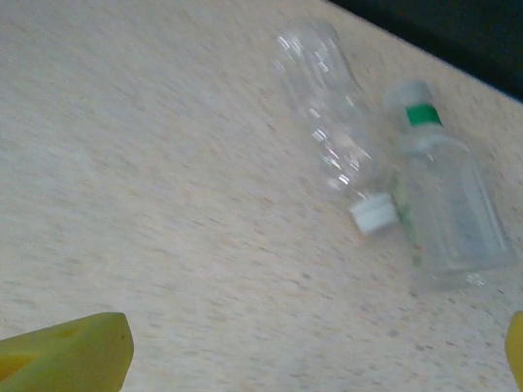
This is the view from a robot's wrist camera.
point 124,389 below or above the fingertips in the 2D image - Below.
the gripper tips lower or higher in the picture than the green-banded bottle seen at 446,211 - Lower.
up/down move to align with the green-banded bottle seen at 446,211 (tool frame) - 50 millimeters down.
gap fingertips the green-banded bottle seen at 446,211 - 180 millimeters.
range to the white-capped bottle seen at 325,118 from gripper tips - 197 millimeters.
